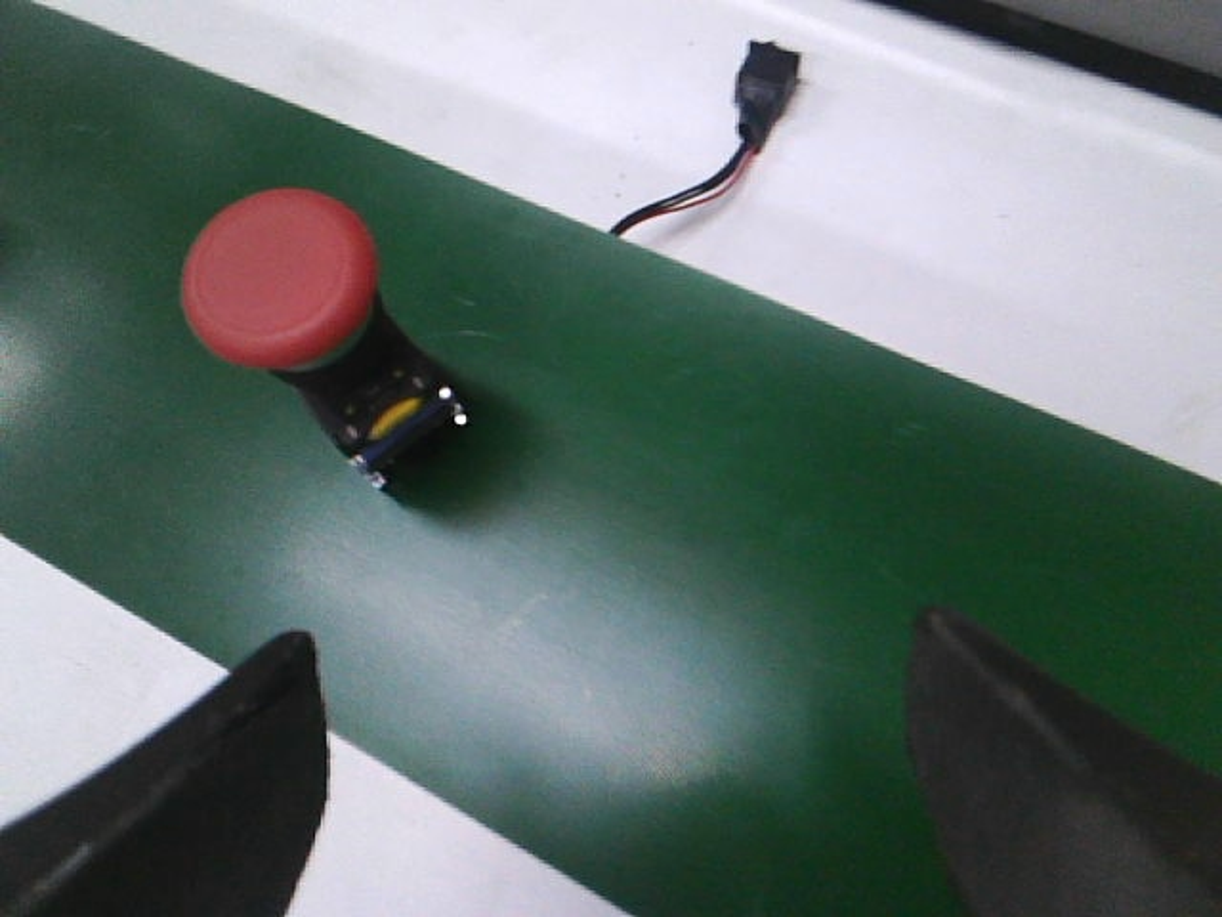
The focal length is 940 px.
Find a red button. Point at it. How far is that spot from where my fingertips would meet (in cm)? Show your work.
Where the fingertips would meet: pixel (629, 694), depth ≈ 11.7 cm
Red button: pixel (281, 268), depth ≈ 16.5 cm
Ahead = object depth - fingertip depth = 16.5 - 11.7 = 4.8 cm
Right of the fingertips ≈ -6.0 cm
Down from the fingertips ≈ -6.1 cm
Total distance = √(ahead² + right² + down²) = √(4.8² + (-6.0)² + (-6.1)²) = 9.8 cm
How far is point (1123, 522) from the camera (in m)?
0.223
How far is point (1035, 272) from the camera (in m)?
0.324
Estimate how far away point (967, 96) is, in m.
0.353
